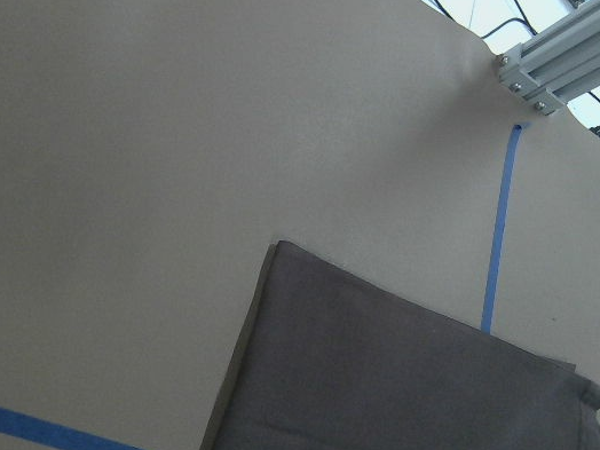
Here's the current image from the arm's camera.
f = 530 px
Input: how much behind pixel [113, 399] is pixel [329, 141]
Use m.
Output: 0.108
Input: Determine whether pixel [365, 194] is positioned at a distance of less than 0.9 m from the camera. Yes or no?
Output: Yes
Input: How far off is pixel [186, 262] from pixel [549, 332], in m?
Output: 0.304
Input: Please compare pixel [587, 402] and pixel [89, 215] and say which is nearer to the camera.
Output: pixel [89, 215]
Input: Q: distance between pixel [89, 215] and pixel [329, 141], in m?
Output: 0.168
